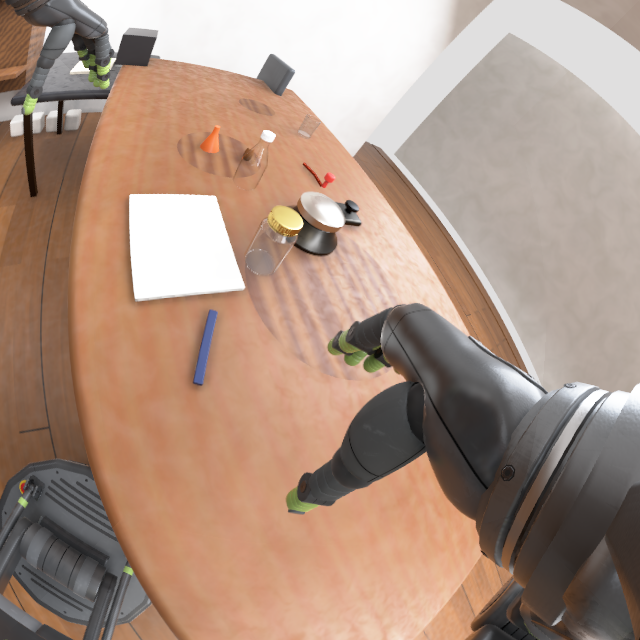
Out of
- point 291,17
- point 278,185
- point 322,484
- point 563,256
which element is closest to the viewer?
point 322,484

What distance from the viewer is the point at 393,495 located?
46.0cm

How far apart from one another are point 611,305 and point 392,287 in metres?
3.911

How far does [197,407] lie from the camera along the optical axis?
37.3 cm

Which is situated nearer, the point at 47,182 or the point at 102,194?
the point at 102,194

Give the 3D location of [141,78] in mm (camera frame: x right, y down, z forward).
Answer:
(-741, -1003, 725)

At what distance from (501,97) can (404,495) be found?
519.9 cm

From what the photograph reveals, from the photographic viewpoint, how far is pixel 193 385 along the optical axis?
15.20 inches

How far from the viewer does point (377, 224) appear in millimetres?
946

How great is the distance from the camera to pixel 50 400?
2.269 ft

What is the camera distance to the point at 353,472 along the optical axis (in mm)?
106

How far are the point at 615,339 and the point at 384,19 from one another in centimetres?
454.5

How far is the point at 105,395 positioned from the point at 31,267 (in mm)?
1187

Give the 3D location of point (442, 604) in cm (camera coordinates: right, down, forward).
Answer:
(26.4, 61.4, 36.0)

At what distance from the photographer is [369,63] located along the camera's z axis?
2.055m

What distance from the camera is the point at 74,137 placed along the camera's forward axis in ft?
3.976

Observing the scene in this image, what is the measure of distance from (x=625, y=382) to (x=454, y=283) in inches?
116.89

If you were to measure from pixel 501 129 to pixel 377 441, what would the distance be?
4.973 m

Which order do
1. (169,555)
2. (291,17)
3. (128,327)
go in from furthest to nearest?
(291,17), (128,327), (169,555)

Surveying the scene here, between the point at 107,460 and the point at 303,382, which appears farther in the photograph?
the point at 303,382

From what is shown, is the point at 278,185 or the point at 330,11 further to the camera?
the point at 330,11

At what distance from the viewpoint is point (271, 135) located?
0.564m

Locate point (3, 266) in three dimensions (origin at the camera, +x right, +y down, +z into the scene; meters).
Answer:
(-1.451, -0.245, 0.719)
